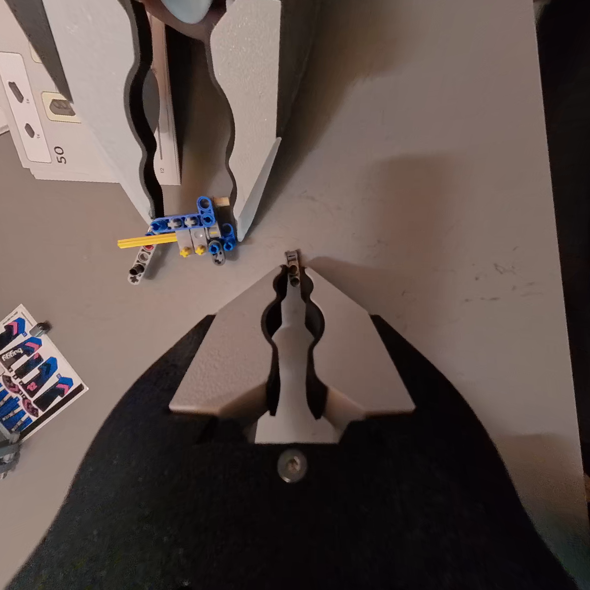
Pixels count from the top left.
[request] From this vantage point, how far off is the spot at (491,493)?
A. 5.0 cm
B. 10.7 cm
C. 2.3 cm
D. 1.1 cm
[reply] A.
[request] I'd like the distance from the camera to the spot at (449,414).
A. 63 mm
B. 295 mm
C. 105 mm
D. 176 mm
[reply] A.
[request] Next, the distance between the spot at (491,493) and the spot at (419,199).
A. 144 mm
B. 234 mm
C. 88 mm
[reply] A.
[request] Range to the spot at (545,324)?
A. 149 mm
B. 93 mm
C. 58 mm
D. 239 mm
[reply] A.
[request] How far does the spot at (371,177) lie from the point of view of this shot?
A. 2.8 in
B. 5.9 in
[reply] B.
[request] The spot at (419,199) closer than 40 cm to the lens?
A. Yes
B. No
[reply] A.
